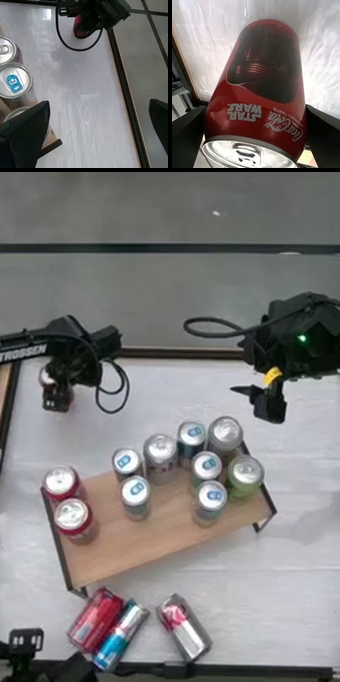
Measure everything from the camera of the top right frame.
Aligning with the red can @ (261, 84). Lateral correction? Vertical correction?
Right: 0.4 cm and up: 2.7 cm
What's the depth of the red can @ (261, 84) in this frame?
About 8.6 cm
